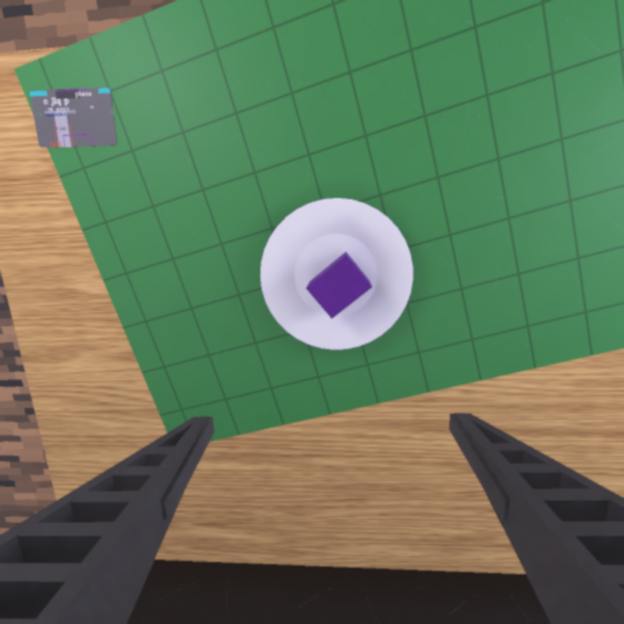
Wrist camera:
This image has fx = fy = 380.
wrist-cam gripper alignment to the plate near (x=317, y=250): 0.010 m left, 0.030 m up
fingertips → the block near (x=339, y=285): 0.249 m
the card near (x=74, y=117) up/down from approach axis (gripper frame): 0.163 m up
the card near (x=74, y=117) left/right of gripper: left
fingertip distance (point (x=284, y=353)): 0.312 m
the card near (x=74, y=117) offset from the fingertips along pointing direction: 0.306 m
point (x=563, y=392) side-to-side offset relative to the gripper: 0.262 m right
